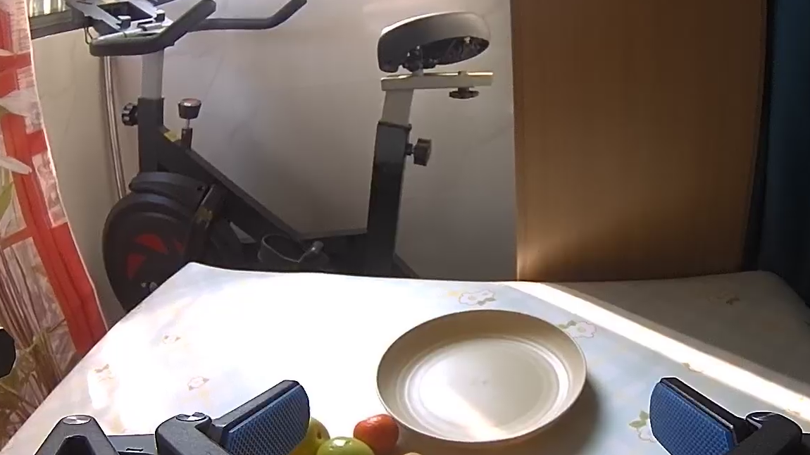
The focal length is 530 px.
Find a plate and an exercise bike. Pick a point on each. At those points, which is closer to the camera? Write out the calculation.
Plate: pixel (466, 376), depth ≈ 50.6 cm
Exercise bike: pixel (180, 210), depth ≈ 106.2 cm
Comparison: 50.6 < 106.2
Closer to the camera: plate
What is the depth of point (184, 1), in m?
1.137
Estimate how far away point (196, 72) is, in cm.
123.0
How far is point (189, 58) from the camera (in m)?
1.212
